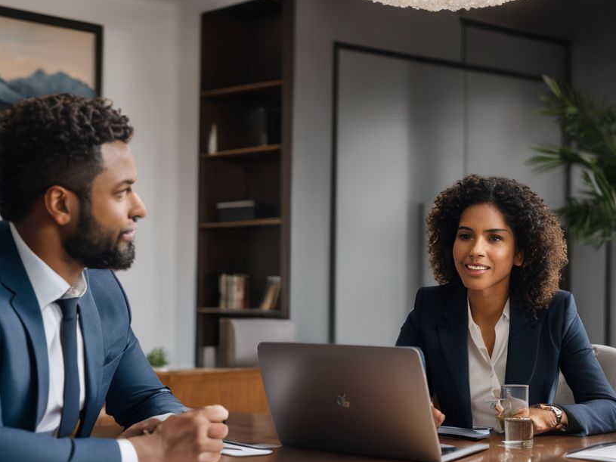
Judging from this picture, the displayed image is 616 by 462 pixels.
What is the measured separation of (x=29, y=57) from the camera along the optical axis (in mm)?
5877

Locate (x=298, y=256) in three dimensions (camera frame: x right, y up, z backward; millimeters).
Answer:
(-50, -146, -5638)

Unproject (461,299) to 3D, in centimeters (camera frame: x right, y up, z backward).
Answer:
(41, -18, -259)

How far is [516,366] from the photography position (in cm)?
240

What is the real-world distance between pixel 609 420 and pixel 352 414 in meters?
0.71

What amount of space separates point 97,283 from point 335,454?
55 cm

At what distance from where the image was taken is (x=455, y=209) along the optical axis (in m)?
2.78

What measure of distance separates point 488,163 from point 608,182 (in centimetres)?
88

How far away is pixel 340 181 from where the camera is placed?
5.79 meters

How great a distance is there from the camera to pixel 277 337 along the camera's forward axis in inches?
201

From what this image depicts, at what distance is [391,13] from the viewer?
5943 millimetres

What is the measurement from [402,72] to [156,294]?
2.10 meters

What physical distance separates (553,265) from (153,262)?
4129 millimetres

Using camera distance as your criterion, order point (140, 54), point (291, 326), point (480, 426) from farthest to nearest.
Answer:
point (140, 54) → point (291, 326) → point (480, 426)

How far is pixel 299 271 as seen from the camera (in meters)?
5.64

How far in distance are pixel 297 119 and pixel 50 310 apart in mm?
4065

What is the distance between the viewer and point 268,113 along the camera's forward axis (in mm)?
5972

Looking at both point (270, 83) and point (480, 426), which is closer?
point (480, 426)

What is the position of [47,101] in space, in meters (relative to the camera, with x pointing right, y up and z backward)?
(-0.43, 0.21, -1.66)

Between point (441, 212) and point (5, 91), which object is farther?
point (5, 91)

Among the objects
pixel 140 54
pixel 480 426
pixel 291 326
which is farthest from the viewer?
pixel 140 54

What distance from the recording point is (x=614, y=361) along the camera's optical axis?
7.96 feet
